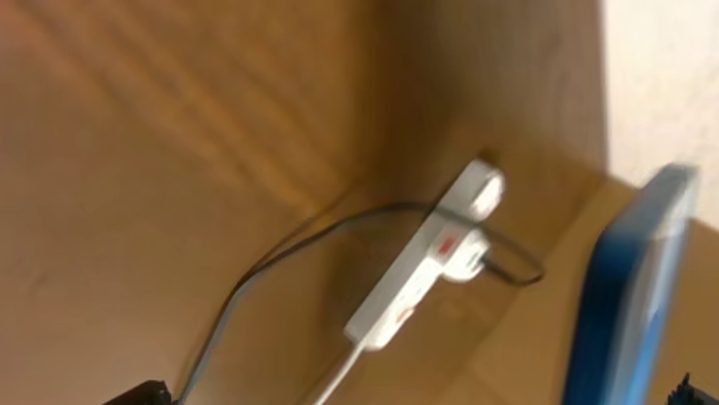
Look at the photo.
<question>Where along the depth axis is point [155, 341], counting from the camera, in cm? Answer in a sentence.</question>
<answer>Point [155, 341] appears at a camera distance of 34.5 cm.</answer>
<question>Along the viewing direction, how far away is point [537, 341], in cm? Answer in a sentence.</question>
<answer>In this image, the depth of point [537, 341] is roughly 81.4 cm.</answer>
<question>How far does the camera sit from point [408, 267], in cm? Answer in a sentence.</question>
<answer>Along the camera's viewing axis, point [408, 267] is 49.3 cm out.</answer>
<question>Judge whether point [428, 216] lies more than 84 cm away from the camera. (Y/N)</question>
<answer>N</answer>
